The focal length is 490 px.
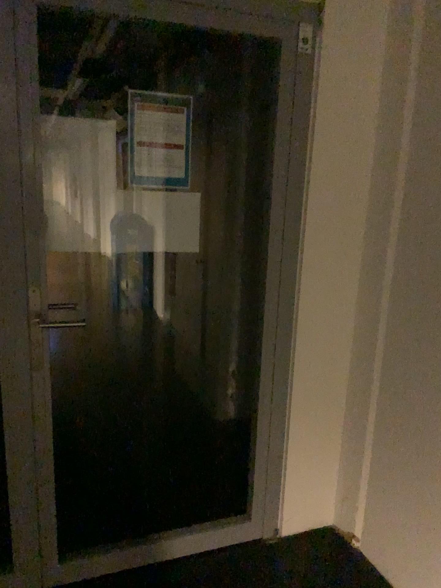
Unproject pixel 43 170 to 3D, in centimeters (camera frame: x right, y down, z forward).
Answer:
(-55, -37, 153)

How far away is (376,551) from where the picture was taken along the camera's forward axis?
6.40ft

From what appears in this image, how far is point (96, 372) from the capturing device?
3.80 m

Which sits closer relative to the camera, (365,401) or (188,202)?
(188,202)

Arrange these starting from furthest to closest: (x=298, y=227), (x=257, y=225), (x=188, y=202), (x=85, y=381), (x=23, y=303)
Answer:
1. (x=85, y=381)
2. (x=257, y=225)
3. (x=298, y=227)
4. (x=188, y=202)
5. (x=23, y=303)

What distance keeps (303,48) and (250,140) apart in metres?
1.12

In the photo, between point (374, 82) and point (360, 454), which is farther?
point (360, 454)

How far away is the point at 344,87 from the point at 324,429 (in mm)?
1353

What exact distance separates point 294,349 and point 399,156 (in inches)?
32.0

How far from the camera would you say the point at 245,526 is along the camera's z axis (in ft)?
6.78

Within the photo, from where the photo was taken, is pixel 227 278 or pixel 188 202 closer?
pixel 188 202

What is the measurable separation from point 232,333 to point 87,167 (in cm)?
162

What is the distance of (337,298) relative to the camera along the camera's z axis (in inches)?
76.1

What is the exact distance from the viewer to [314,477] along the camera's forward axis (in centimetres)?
212

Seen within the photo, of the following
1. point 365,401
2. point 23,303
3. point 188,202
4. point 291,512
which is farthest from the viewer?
point 291,512

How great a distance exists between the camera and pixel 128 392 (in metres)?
3.45

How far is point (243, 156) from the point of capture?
278cm

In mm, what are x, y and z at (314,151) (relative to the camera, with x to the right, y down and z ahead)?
(343, -491, 1771)

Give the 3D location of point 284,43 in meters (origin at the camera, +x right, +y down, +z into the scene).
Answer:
(0.23, -0.85, 1.70)

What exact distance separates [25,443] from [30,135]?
1.01 meters

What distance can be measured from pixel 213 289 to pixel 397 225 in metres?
1.54

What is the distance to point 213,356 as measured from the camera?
3.21 meters

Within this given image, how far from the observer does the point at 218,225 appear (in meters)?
2.89
